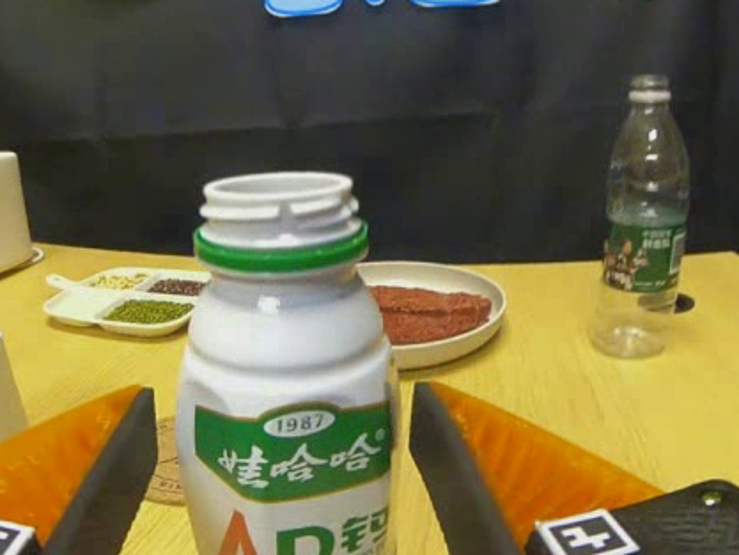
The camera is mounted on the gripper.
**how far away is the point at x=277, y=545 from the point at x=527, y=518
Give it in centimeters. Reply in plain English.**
Best guess: 6.1 cm.

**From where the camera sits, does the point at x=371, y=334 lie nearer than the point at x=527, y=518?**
No

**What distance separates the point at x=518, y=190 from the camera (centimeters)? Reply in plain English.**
Looks like 82.7 cm.

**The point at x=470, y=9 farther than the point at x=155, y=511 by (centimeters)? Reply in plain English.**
Around 49.0 cm deeper.

